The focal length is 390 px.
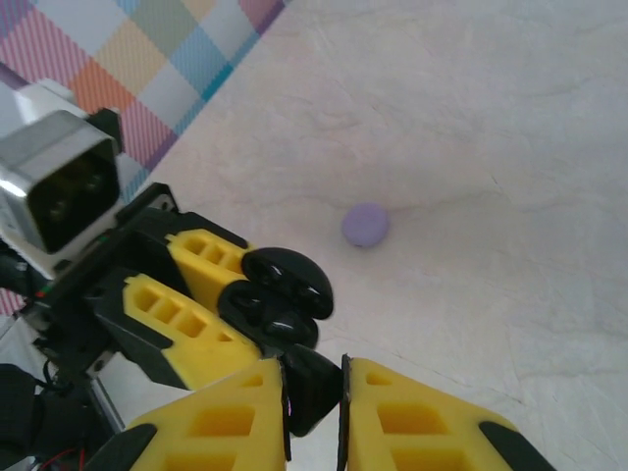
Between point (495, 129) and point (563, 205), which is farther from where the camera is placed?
point (495, 129)

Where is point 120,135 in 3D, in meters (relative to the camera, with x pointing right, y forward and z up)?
(-0.084, 0.171, 0.045)

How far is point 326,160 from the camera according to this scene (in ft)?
1.61

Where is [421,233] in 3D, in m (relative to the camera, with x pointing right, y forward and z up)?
(0.113, 0.387, 0.004)

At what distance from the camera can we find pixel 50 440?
419 millimetres

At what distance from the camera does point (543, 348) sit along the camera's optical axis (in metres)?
0.30

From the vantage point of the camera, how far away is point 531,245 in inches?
13.17

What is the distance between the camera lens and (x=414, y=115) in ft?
1.51

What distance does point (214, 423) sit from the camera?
7.0 cm

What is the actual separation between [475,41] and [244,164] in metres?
0.34

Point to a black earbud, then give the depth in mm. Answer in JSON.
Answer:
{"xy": [312, 388], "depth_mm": 83}

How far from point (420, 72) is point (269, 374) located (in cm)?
49.4

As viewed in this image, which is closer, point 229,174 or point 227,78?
point 229,174

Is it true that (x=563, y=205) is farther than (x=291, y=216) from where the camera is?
No

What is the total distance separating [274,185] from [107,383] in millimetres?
333

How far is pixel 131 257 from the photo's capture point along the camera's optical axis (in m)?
0.19

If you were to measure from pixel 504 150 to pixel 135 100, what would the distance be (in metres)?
0.59

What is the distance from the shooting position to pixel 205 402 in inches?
2.75
